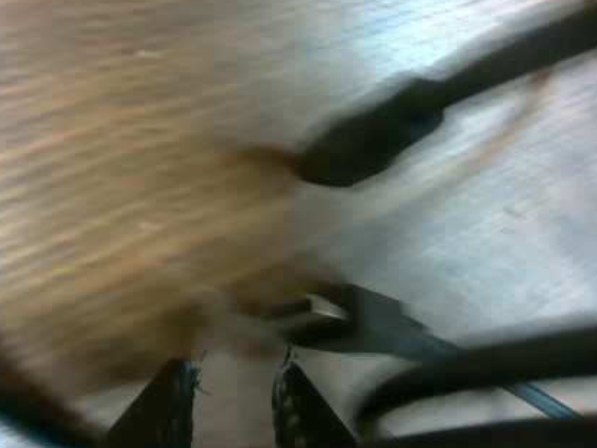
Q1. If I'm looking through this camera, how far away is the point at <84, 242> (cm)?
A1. 8.6 cm

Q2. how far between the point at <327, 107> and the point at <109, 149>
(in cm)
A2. 4.9 cm

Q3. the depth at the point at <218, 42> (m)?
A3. 0.091 m

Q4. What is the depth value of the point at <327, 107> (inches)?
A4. 4.2 in

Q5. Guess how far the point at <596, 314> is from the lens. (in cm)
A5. 18.1 cm

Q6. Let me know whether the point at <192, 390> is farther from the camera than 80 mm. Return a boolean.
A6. True

